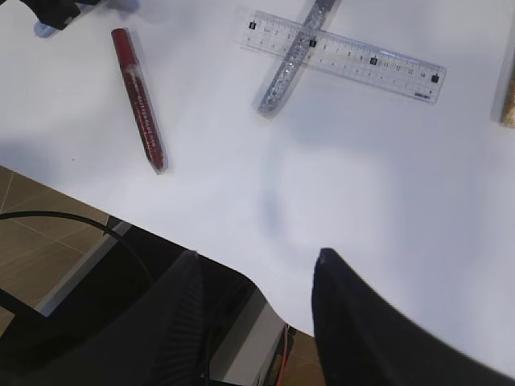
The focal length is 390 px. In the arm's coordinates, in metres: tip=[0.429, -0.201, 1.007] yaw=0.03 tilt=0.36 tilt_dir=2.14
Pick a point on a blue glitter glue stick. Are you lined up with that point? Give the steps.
Blue glitter glue stick: at (294, 61)
Going straight down, the gripper lands at: (299, 176)
Error right in the image ≈ -0.006 m
Error up in the image ≈ 0.096 m
Image right, in the arm's axes = (cos(yaw), sin(yaw)) = (cos(0.03), sin(0.03)) = (1.000, 0.030)
Image up, in the arm's axes = (-sin(yaw), cos(yaw)) = (-0.030, 1.000)
Move = error right × image right + error up × image up = -0.006 × (1.000, 0.030) + 0.096 × (-0.030, 1.000) = (-0.009, 0.096) m
New position = tip + move = (0.429, -0.201) + (-0.009, 0.096) = (0.420, -0.105) m
Length of the move = √((-0.009)² + 0.096²) = 0.096 m
Lined up (within 0.02 m)? 0.096 ≥ 0.02, so no
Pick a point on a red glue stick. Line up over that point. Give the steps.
Red glue stick: at (138, 101)
Going straight down, the gripper lands at: (299, 176)
Error right in the image ≈ -0.140 m
Error up in the image ≈ 0.065 m
Image right, in the arm's axes = (cos(yaw), sin(yaw)) = (cos(0.03), sin(0.03)) = (1.000, 0.030)
Image up, in the arm's axes = (-sin(yaw), cos(yaw)) = (-0.030, 1.000)
Move = error right × image right + error up × image up = -0.140 × (1.000, 0.030) + 0.065 × (-0.030, 1.000) = (-0.142, 0.061) m
New position = tip + move = (0.429, -0.201) + (-0.142, 0.061) = (0.287, -0.140) m
Length of the move = √((-0.142)² + 0.061²) = 0.155 m
Already lined up (within 0.02 m)? 0.155 ≥ 0.02, so no
